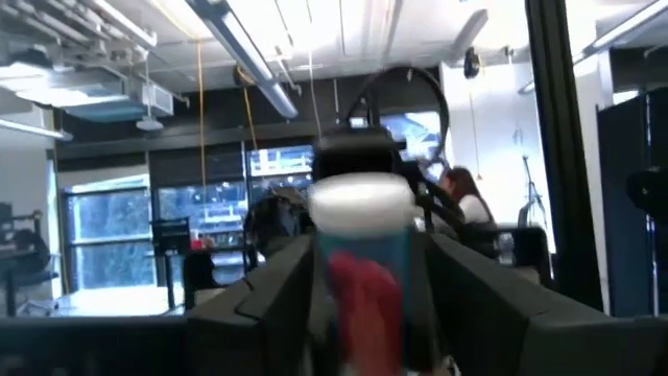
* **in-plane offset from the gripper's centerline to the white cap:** left: 4 mm / up: 24 mm
